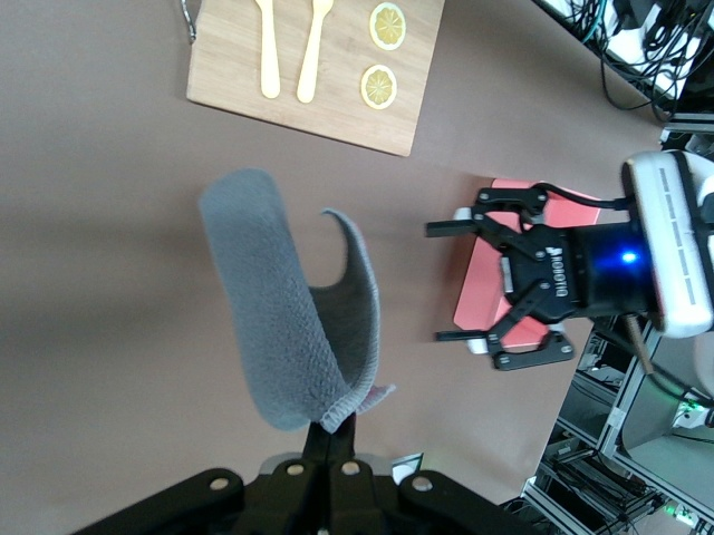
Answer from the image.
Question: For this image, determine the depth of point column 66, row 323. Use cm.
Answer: 49.4 cm

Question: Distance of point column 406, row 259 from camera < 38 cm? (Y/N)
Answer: N

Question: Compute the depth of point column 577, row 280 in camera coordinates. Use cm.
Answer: 30.4 cm

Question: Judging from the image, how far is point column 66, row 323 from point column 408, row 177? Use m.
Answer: 0.509 m

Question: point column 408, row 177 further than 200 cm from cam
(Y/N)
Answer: N

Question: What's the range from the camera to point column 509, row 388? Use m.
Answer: 1.083 m

